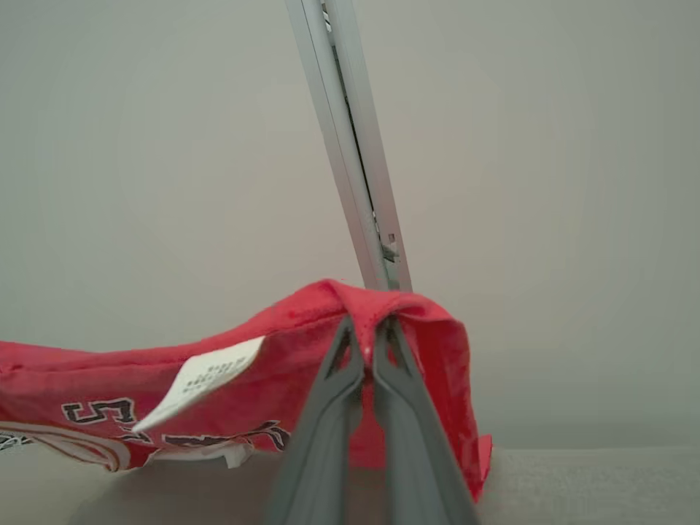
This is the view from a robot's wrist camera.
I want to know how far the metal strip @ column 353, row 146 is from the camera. 47.0 centimeters.
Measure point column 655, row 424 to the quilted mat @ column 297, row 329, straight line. No quilted mat visible.
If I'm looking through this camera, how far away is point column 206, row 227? 55.9 centimeters.
